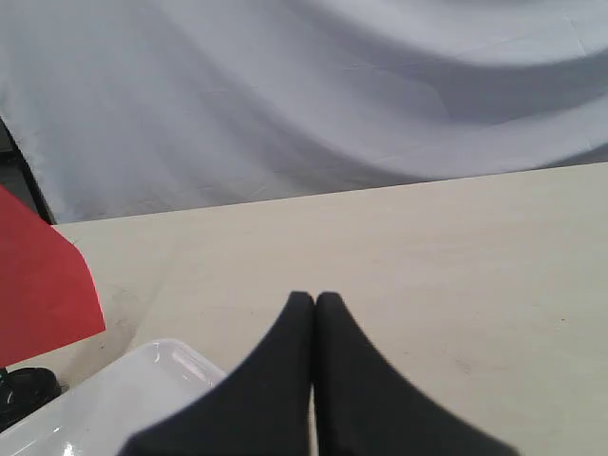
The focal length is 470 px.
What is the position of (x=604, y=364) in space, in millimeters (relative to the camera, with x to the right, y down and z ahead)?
(235, 121, 367)

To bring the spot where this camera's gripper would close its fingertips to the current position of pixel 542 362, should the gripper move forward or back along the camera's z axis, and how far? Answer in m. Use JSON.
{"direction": "forward", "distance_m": 0.257}

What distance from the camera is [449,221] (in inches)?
23.28

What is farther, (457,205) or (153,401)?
(457,205)

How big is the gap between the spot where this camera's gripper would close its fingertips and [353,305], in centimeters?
35.8

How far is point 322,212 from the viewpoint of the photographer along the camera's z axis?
2.169 feet

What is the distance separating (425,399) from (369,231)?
1.735 feet

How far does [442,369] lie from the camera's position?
0.38 m

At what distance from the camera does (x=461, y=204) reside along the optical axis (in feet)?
2.06

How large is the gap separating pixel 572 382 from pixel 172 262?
44.1 centimetres

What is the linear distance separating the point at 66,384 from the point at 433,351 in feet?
1.07

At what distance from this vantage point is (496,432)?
1.075 feet

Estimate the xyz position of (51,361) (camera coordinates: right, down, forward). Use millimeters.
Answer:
(-242, 147, 456)

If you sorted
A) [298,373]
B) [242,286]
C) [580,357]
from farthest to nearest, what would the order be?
[242,286] > [580,357] > [298,373]

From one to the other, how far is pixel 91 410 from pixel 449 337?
30.8 centimetres

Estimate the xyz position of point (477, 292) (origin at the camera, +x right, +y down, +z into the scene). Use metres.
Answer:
(0.172, 0.081, 0.464)

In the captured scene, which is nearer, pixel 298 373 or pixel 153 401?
pixel 298 373

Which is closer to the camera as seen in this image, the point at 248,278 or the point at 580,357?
the point at 580,357

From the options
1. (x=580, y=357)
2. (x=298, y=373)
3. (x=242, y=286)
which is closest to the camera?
(x=298, y=373)

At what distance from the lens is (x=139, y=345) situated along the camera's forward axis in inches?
18.12

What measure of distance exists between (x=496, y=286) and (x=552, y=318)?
6.1cm

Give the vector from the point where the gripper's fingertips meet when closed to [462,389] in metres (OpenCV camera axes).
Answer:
(0.121, 0.105, 0.244)

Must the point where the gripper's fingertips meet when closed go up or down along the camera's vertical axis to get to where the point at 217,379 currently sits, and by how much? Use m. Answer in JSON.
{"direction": "down", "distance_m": 0.107}

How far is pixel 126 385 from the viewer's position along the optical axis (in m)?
0.41

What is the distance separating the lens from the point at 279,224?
64.4 centimetres

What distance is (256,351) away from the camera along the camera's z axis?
8.6 centimetres

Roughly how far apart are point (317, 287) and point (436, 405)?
0.44 metres
